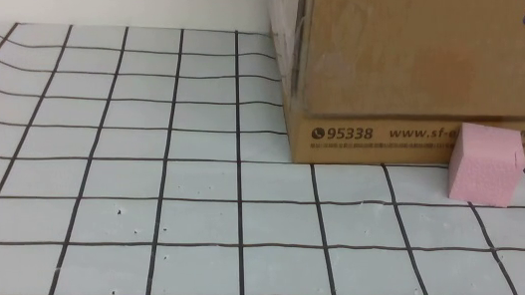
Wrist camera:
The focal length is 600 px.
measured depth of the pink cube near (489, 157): 365 millimetres
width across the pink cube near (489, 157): 43 millimetres
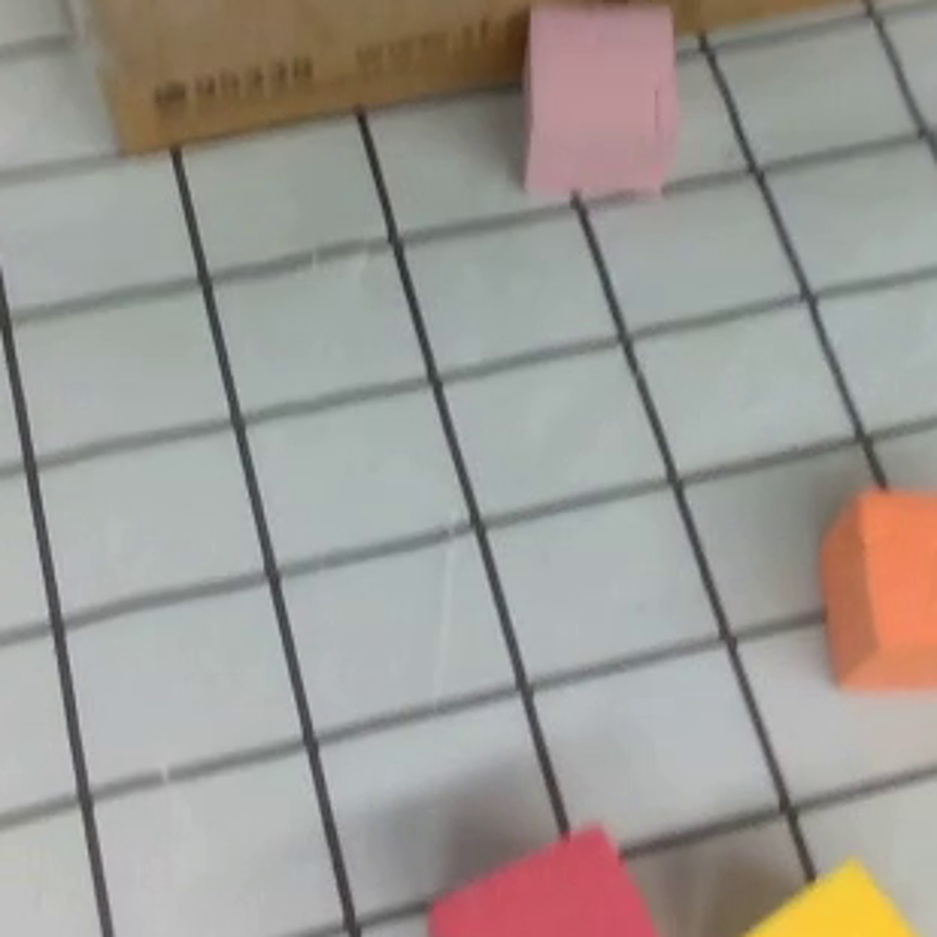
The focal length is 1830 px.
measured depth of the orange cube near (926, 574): 389 millimetres
